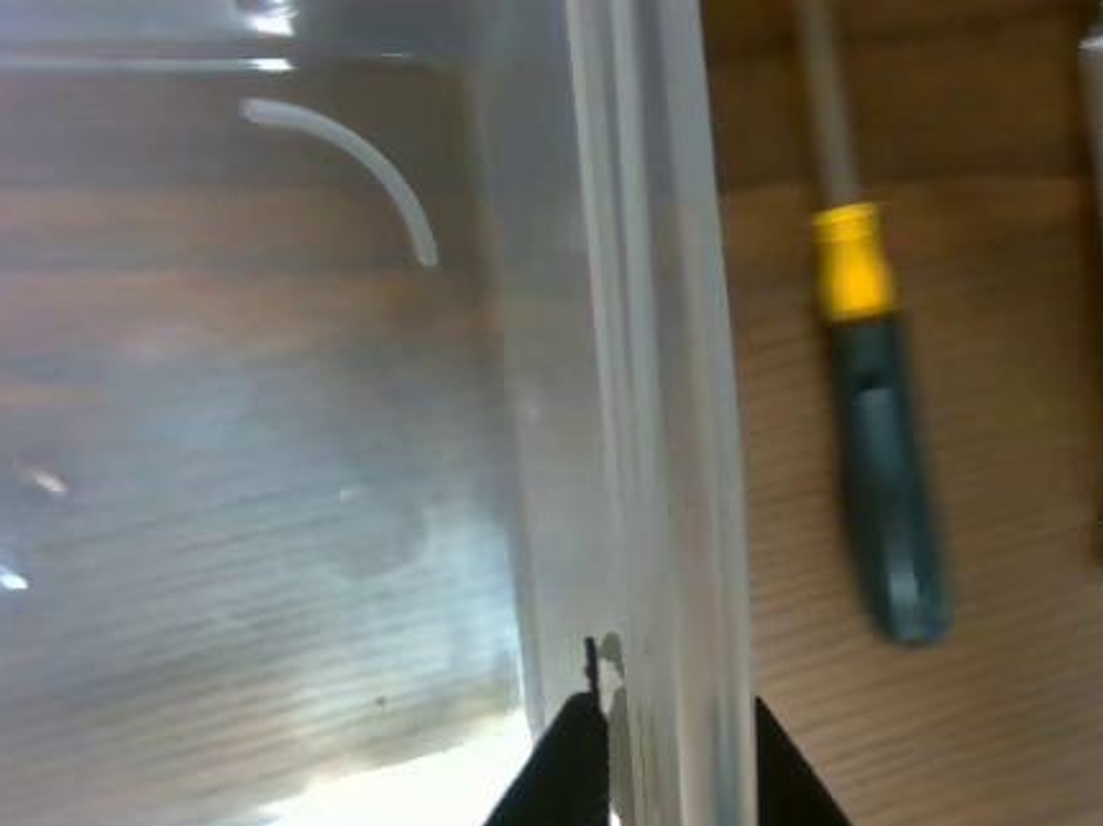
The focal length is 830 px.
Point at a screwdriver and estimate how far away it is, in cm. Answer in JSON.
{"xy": [891, 535], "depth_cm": 18.1}
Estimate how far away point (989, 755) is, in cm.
22.4
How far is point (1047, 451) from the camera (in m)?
0.212
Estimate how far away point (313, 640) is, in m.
0.169
